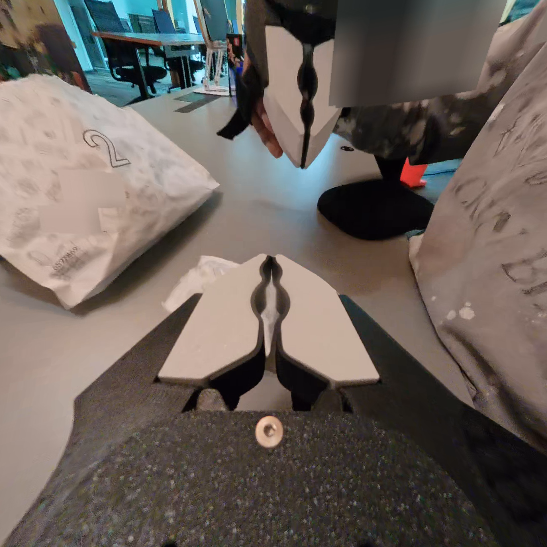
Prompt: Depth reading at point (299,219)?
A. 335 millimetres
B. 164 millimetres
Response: A.

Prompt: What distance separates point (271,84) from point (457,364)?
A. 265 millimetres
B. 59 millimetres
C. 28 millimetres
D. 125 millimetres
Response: A.

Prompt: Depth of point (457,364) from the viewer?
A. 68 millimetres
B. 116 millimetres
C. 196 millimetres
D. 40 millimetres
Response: C.

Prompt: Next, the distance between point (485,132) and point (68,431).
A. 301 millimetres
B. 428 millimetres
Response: B.

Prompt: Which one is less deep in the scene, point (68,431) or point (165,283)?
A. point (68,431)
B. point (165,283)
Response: A.

